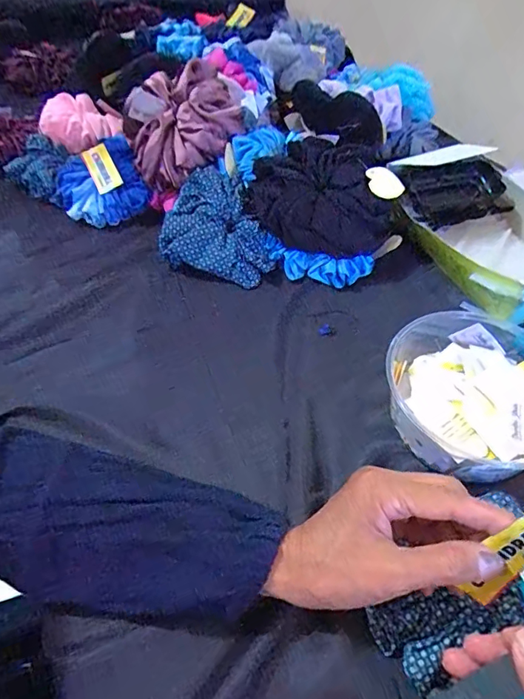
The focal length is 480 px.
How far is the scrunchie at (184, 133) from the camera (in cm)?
55.2
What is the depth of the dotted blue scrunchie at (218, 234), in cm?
52.1
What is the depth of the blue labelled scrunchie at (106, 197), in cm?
57.6
